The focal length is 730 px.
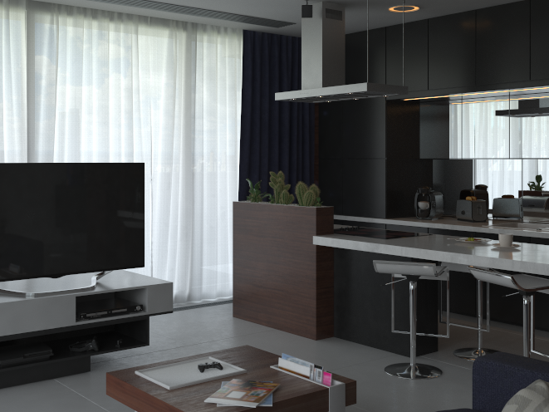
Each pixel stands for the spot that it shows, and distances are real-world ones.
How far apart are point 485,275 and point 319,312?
1.62 m

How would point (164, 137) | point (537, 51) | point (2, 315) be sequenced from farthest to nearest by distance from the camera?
point (164, 137) > point (537, 51) > point (2, 315)

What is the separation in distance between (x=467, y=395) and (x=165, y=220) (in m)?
3.27

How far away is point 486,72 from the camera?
5.92 meters

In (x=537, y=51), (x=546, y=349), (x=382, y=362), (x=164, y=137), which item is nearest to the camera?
(x=382, y=362)

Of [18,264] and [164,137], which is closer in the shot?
[18,264]

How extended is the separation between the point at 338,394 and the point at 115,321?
1.90 meters

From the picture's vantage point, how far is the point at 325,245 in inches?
205

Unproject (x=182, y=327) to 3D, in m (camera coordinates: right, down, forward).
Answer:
(-0.72, 0.95, 5.79)

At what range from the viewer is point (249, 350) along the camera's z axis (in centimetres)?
376

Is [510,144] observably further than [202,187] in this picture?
No

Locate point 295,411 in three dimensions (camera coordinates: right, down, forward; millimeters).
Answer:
(84, 835, 3049)

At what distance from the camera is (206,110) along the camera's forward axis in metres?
6.82

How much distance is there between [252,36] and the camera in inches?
274

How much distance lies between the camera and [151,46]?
21.0 feet

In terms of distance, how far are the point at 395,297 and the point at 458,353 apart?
22.0 inches

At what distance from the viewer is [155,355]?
496 cm

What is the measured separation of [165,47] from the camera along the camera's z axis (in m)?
6.51

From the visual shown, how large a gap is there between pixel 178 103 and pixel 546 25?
3.16 metres

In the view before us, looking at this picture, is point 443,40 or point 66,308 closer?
point 66,308

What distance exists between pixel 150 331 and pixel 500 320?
2.78 meters

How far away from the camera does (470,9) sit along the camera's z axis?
598 centimetres

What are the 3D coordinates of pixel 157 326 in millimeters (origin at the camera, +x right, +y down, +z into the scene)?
(-918, 944, 5818)
